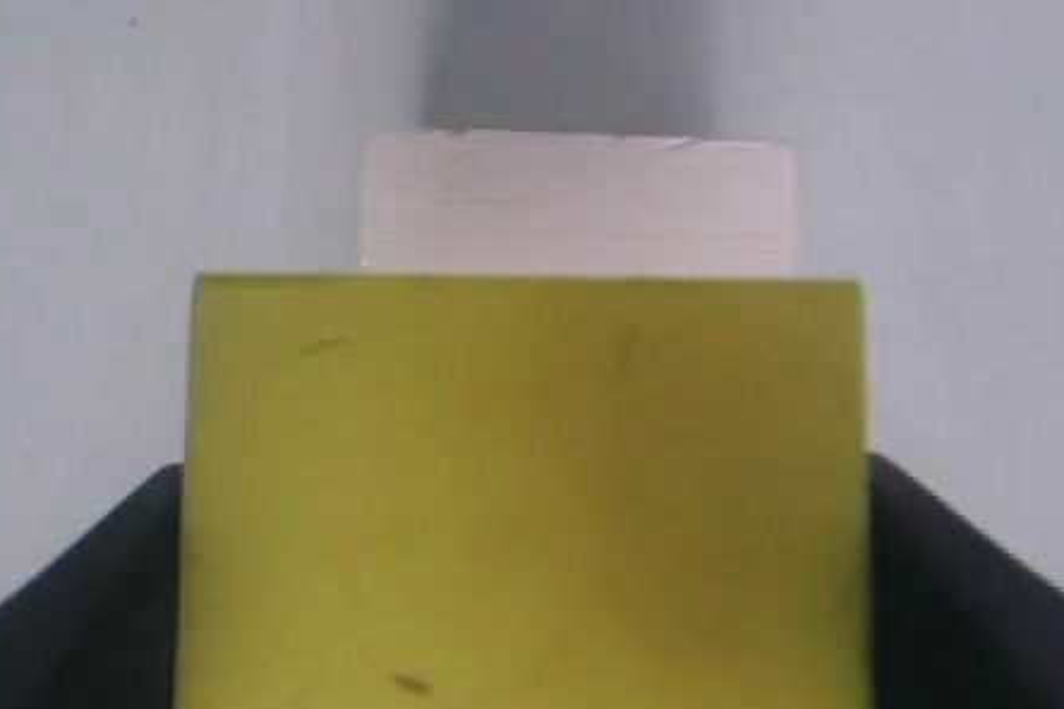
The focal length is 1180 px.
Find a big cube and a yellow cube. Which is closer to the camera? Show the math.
Big cube: pixel (576, 204), depth: about 22.0 cm
Yellow cube: pixel (523, 554), depth: about 9.8 cm
Depths: 9.8 < 22.0
Closer: yellow cube
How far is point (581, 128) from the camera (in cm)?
30.4
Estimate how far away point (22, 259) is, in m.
0.300
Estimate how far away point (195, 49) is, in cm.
31.0
